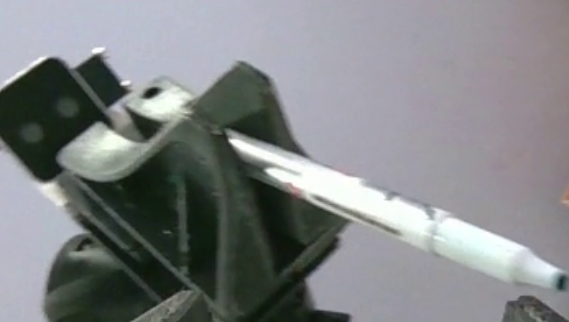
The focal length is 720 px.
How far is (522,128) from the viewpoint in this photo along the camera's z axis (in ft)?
2.509

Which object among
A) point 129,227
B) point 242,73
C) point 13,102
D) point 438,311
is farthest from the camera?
point 438,311

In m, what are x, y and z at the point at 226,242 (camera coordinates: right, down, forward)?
(-0.017, 0.025, 0.218)

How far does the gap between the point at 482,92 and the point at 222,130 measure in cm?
62.4

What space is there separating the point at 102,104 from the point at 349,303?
49.3cm

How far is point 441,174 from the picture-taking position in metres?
0.764

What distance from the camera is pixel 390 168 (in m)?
0.765

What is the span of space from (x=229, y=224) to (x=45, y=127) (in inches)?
5.19

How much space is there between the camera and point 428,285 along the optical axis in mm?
757

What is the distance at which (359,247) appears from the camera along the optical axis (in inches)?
29.96

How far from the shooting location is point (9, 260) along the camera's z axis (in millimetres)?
766

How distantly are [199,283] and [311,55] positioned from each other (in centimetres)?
55.5

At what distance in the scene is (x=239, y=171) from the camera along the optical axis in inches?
7.84

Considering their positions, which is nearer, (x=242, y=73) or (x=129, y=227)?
(x=242, y=73)

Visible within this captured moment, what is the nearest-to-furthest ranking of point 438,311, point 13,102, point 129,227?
1. point 129,227
2. point 13,102
3. point 438,311

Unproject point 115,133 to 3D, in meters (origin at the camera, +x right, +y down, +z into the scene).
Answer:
(-0.065, -0.010, 0.295)

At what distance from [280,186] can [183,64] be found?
1.967ft

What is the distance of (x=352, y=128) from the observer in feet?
2.522

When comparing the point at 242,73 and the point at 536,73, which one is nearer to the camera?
the point at 242,73

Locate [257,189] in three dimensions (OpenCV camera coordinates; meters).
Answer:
(-0.007, 0.009, 0.209)

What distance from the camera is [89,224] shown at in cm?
28.8

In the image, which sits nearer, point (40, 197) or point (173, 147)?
point (173, 147)

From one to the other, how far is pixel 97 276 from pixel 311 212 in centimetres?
15.3
